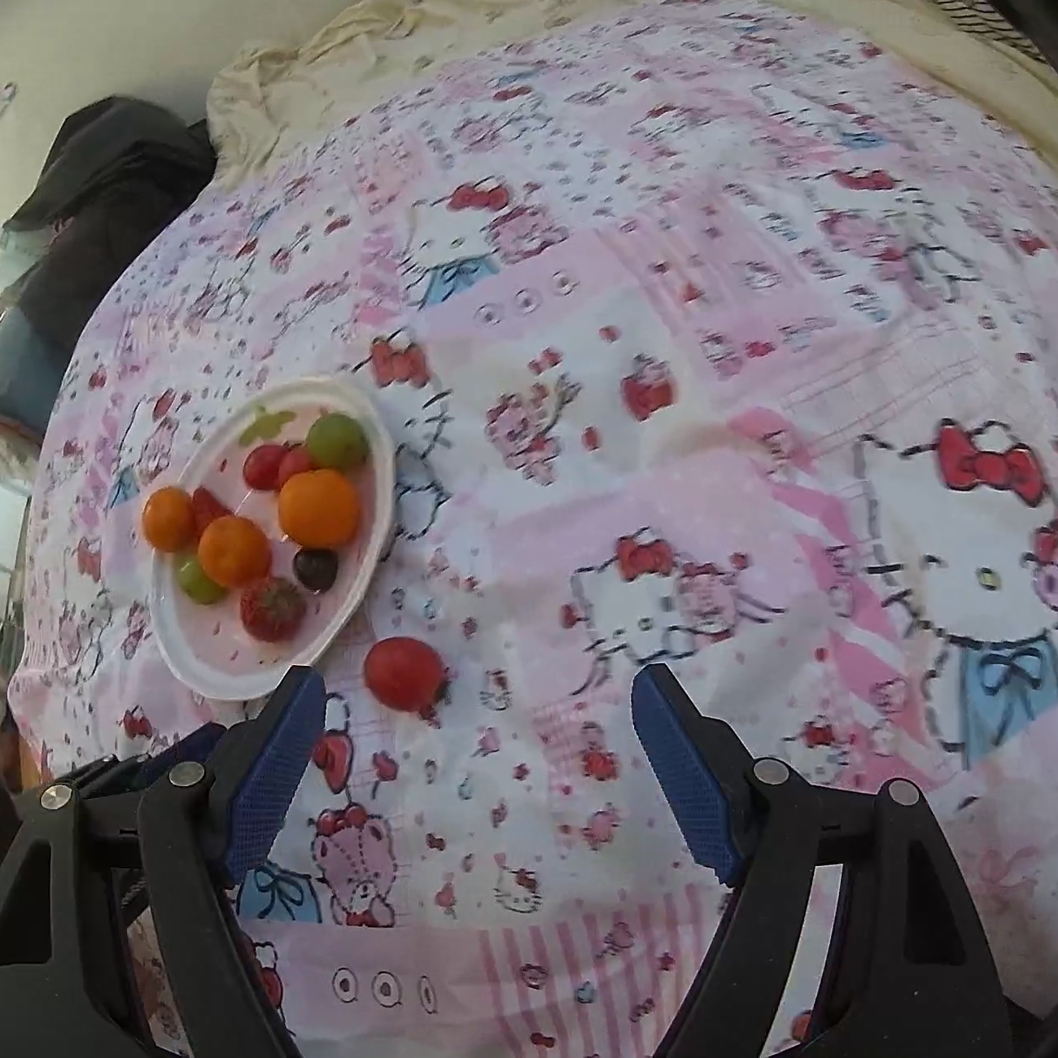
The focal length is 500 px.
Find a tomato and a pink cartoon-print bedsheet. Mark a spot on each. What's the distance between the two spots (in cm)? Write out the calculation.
Tomato: at (403, 673), depth: about 19.9 cm
Pink cartoon-print bedsheet: at (742, 406), depth: about 18.2 cm
Difference in the image plane: about 17.8 cm
Depth difference = 19.9 - 18.2 = 1.7 cm
Distance = sqrt(difference in the image plane^2 + depth difference^2) = sqrt(17.8^2 + 1.7^2) = 17.9 cm
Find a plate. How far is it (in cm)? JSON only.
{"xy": [204, 660], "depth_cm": 26.2}
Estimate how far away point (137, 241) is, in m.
0.707
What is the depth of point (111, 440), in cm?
39.5
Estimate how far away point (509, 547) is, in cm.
21.5
